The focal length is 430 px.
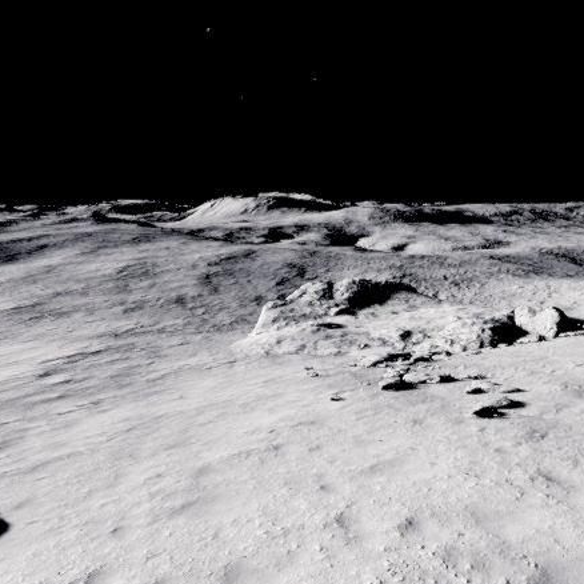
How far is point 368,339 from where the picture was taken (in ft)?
106

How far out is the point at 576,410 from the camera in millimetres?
12379

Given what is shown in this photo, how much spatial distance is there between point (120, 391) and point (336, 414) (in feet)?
39.7

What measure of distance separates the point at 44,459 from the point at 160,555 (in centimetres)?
730

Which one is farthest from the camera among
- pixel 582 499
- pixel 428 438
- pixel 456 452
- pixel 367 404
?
pixel 367 404

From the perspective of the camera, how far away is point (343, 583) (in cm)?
573

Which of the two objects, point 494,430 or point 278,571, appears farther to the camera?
point 494,430

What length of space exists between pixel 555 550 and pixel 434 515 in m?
1.69

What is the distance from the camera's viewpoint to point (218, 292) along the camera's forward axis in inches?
2647

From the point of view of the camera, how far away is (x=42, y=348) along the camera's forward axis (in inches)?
1396

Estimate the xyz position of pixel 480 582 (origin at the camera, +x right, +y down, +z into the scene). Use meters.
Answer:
(2.38, 3.73, 5.63)

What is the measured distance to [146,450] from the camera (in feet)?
39.2

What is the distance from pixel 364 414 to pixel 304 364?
1252 cm

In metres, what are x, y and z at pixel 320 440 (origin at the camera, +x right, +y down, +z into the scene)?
(0.72, 4.09, 11.63)

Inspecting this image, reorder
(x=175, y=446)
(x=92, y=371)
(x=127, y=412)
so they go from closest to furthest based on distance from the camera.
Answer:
1. (x=175, y=446)
2. (x=127, y=412)
3. (x=92, y=371)

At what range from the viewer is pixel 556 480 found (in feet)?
27.4

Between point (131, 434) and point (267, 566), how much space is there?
355 inches

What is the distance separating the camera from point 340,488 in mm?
8633

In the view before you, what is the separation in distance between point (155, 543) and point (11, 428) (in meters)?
11.8

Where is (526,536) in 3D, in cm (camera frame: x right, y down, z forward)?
(341, 364, 660)

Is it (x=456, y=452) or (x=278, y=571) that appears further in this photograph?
(x=456, y=452)

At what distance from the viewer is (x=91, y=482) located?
9889 millimetres
